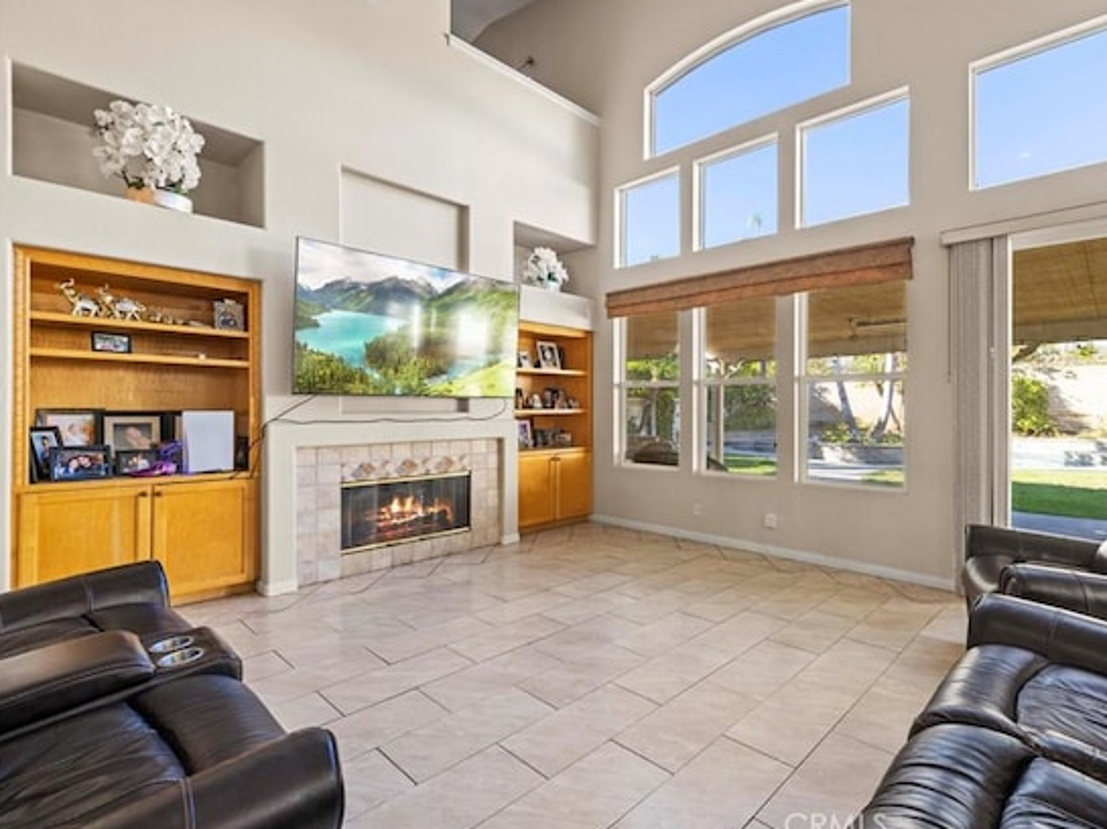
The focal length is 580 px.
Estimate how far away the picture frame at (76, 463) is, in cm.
337.9
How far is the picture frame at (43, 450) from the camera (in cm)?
328.3
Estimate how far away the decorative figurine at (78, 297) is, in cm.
349.4
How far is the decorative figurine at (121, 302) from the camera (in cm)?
361.4
